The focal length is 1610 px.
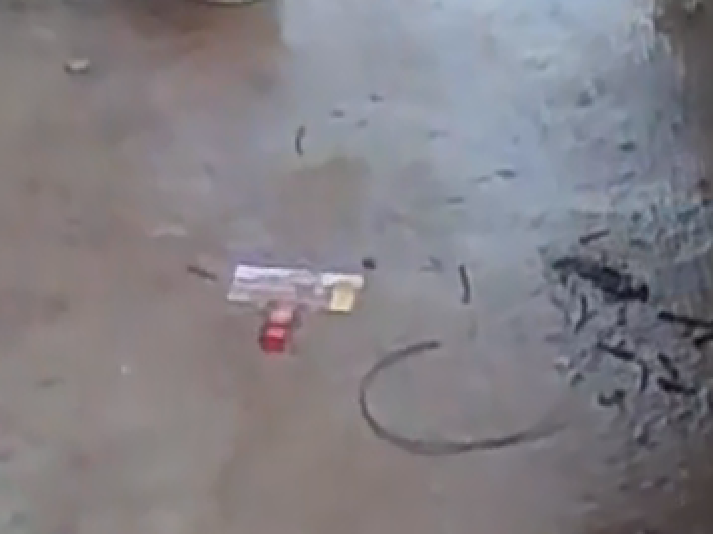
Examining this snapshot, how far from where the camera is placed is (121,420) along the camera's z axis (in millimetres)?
1931

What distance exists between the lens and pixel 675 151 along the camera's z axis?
2356 millimetres

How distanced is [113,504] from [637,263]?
2.608 ft

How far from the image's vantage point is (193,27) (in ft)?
9.079

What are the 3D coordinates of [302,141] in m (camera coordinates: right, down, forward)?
(-0.084, -0.194, 2.490)

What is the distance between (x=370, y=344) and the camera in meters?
2.044

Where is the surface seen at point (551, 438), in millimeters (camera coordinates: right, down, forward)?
(231, 204, 1902)

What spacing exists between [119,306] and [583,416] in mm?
626

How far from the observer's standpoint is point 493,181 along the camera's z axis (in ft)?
7.589

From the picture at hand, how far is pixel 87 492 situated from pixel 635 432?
2.109ft

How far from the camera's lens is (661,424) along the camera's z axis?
190.1cm

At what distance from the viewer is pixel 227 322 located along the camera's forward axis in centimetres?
210.3

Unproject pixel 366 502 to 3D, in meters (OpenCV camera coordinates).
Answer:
(0.011, 0.267, 1.809)

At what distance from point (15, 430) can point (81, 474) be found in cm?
10.4

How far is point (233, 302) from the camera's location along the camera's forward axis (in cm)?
214.0

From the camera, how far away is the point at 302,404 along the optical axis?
1.959 meters
